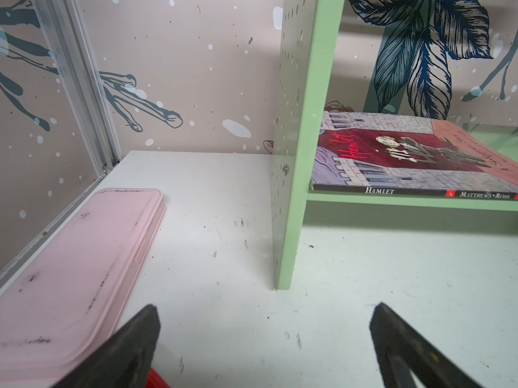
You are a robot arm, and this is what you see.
Check whether the pink case at <55, 314> sits less than 30cm away from the jaw tips.
yep
To get my fingers lined up with the cover at <380, 154>, which way and how far do I move sideways? A rough figure will do.
It comes to 10cm right.
How far forward along the tool axis does the cover at <380, 154> sit relative to the gripper's fingertips? A rough figure will do.
12cm forward.
